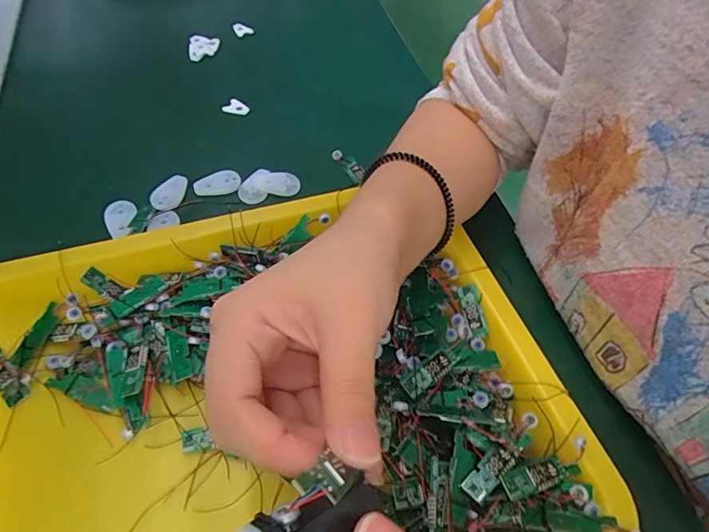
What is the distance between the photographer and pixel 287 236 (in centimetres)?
32.0

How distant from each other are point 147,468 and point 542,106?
0.29 meters

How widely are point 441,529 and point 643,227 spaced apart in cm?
17.1

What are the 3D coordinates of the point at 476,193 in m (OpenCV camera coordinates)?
(0.079, -0.047, 0.312)

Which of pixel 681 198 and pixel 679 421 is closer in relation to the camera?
pixel 681 198

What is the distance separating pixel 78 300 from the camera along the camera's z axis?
30.0cm

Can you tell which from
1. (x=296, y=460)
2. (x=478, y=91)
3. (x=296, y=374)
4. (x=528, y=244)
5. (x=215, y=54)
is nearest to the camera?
(x=296, y=460)

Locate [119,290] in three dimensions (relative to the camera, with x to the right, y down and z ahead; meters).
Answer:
(-0.147, 0.015, 0.302)

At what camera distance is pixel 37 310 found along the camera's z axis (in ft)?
0.97

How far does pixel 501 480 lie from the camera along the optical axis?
0.762ft

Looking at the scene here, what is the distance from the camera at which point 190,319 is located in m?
0.29

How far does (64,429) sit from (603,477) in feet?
0.92

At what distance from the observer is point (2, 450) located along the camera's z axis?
0.26 metres

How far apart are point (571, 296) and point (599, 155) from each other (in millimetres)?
85

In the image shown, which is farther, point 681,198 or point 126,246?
point 126,246

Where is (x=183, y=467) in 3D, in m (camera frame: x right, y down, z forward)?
(-0.090, 0.106, 0.254)

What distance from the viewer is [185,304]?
0.948ft

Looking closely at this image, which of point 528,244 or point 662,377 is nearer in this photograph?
point 662,377

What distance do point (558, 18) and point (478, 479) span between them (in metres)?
0.23

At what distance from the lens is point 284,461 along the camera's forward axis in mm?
148

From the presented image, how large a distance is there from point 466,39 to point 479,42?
1.3 centimetres

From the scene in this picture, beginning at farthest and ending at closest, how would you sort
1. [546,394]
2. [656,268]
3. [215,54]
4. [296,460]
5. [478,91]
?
1. [215,54]
2. [478,91]
3. [546,394]
4. [656,268]
5. [296,460]

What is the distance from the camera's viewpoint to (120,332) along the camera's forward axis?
0.29 m
